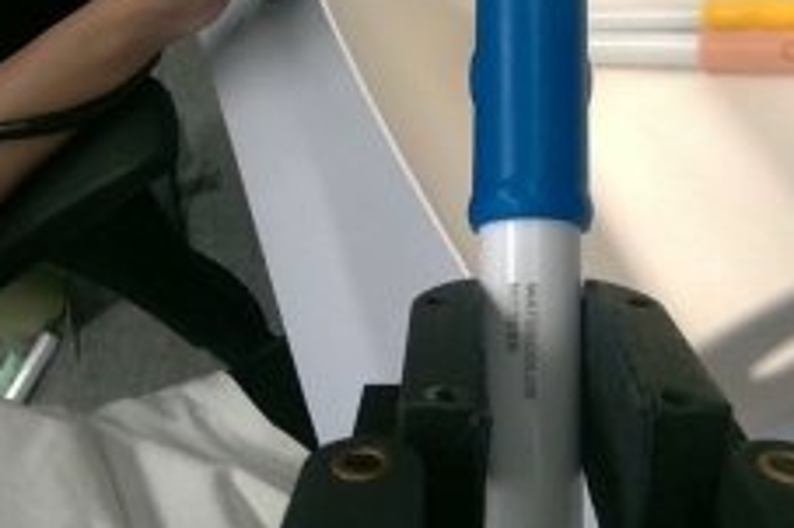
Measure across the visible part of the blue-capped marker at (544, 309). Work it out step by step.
True size ~ 1.2 cm
Endpoints: (484, 309), (578, 309)
Apparent size = 578 - 484 = 94 px
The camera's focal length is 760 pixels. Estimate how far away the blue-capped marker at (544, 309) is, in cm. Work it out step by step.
Depth = focal length * true size / apparent size = 760 * 1.2 / 94 = 9.7 cm
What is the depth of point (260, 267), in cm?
136.6
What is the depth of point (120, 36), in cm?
45.2
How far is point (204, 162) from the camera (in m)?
1.52
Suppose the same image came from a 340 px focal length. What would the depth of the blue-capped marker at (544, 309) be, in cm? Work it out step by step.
Depth = focal length * true size / apparent size = 340 * 1.2 / 94 = 4.3 cm
